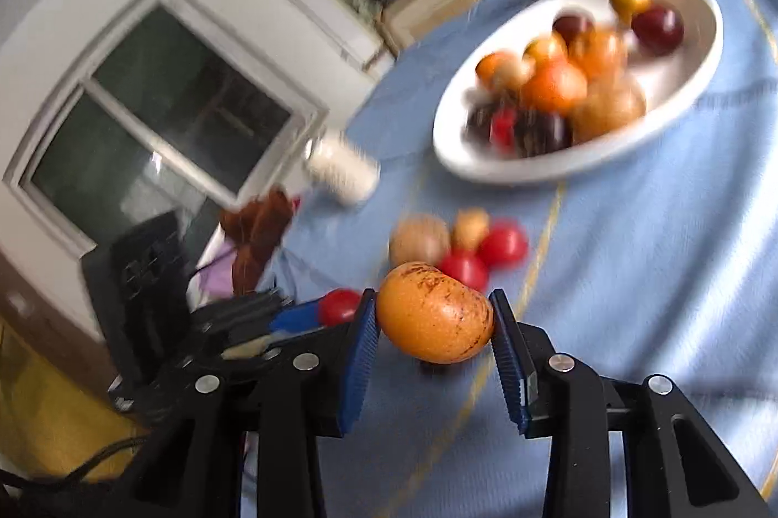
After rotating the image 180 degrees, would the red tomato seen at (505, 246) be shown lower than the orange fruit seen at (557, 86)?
no
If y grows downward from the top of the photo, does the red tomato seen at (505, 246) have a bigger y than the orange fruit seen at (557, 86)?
yes
